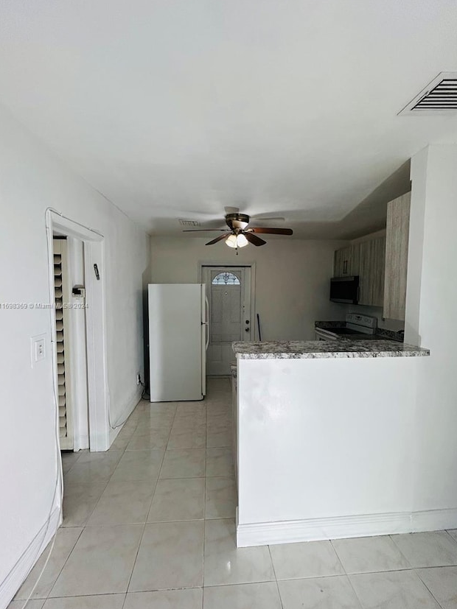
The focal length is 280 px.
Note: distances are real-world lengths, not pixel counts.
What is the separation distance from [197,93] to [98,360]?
7.26 feet

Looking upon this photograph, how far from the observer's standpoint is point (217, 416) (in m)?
3.31

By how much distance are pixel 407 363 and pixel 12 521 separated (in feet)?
7.44

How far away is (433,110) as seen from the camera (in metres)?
1.31

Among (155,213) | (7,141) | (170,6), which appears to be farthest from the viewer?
(155,213)

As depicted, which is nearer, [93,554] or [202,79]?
[202,79]

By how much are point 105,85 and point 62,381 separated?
233cm

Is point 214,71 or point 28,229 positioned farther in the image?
point 28,229

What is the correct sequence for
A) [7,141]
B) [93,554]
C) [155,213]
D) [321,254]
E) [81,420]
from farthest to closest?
[321,254], [155,213], [81,420], [93,554], [7,141]

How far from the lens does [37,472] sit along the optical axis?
1537 mm

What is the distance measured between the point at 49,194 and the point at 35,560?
81.2 inches

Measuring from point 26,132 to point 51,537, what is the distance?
7.51 ft

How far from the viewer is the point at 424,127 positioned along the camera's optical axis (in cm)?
146

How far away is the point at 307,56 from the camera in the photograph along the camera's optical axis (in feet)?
3.22

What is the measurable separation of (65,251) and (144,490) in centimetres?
207

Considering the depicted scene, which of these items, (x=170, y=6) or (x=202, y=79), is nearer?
(x=170, y=6)

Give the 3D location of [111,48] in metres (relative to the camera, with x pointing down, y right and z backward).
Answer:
(-0.88, -0.40, -0.96)

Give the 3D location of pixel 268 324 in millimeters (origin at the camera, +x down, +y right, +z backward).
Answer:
(341, 683, -4734)

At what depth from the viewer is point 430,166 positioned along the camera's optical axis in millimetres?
1658

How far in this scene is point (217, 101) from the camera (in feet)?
4.02

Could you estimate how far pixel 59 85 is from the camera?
3.70 ft

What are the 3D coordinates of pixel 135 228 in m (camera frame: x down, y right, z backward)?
(-0.97, -1.19, -3.57)

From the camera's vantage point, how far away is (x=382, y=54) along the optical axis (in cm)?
98
